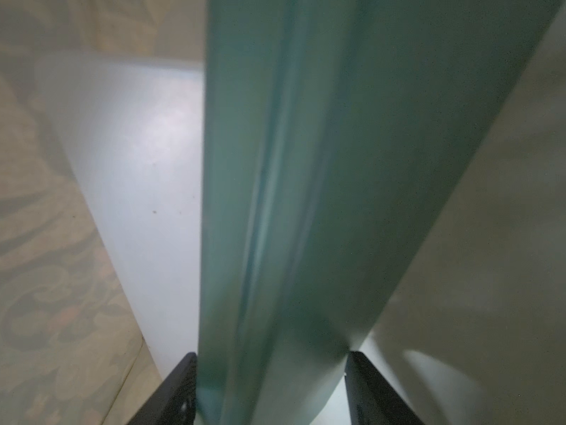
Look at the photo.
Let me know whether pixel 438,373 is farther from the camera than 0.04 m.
yes
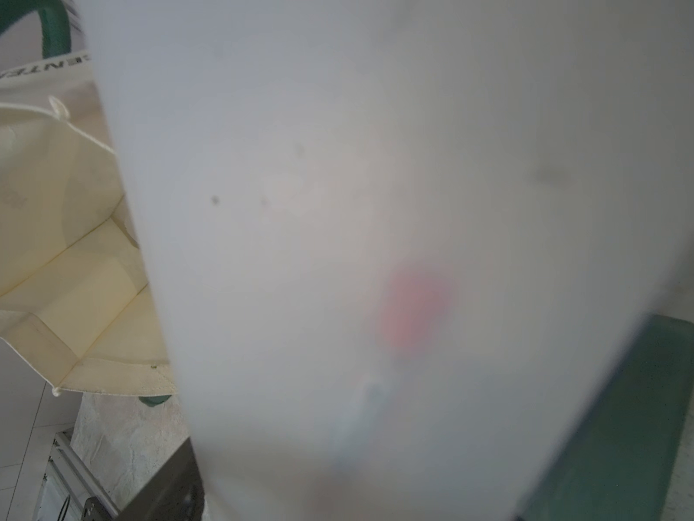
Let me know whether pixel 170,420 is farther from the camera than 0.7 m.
no
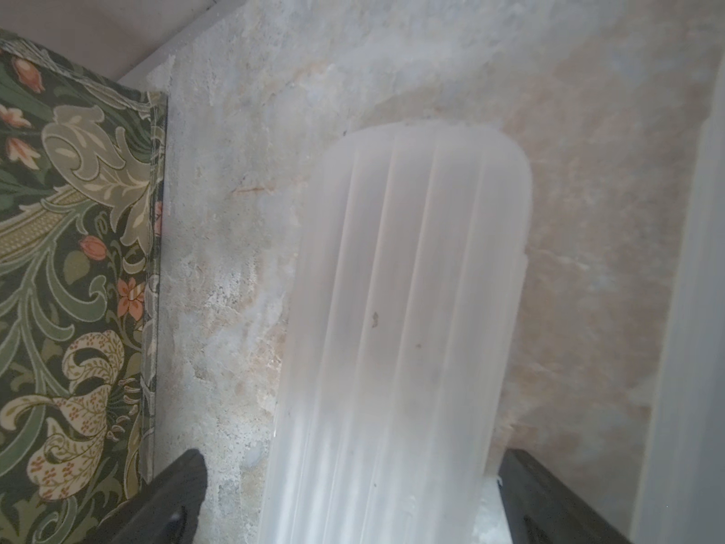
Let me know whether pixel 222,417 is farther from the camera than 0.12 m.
yes
